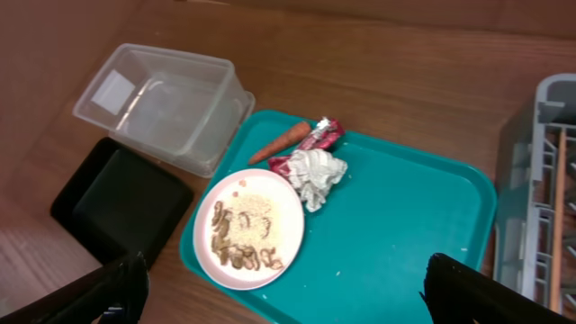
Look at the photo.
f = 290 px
end effector to the teal tray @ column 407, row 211 axial: 27 cm
fingertip-to-grey dish rack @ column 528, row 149 lateral offset: right 27 cm
left/right shift for the teal tray: right 17 cm
the grey dish rack forward offset from the jaw tips along the tool axis: 22 cm
